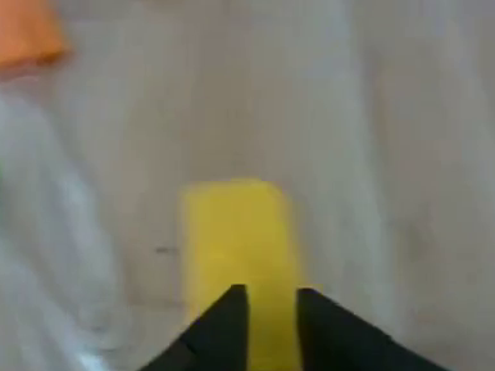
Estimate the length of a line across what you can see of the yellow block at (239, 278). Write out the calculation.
True span ≈ 3.4 cm
Endpoints: (183, 279), (301, 277)
Span in pixels = sqrt((301 - 183)^2 + (279 - 277)^2) = 118 px
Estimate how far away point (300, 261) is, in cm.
12.2
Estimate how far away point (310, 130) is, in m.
0.141
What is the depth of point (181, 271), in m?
0.123
